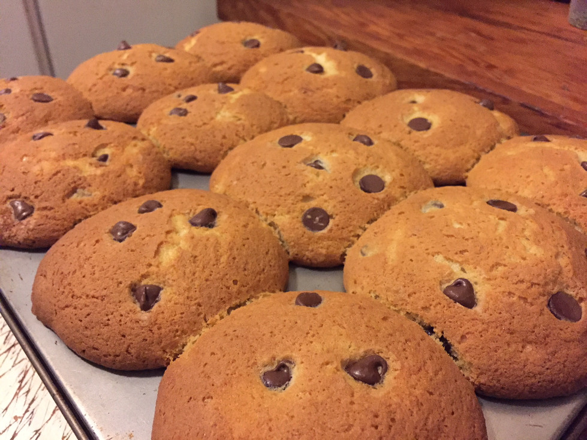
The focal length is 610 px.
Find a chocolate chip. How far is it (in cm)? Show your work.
Position in the image: (367, 369)
Opposite edges: (345, 370), (387, 368)
Span in pixels = √((387 − 345)² + (370 − 368)²) = 42 px
Real span ≈ 1.1 cm
Distance = focal length × real span / span in pixels = 610 × 1.1 / 42 = 16.0 cm
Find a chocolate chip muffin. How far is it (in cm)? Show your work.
Position in the image: (154, 276)
Opposite edges: (37, 317), (273, 234)
Span in pixels = √((273 − 37)² + (317 − 234)²) = 250 px
Real span ≈ 7.9 cm
Distance = focal length × real span / span in pixels = 610 × 7.9 / 250 = 19.3 cm
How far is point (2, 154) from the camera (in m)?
0.232
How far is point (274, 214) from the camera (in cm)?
21.7
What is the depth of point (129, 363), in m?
0.184
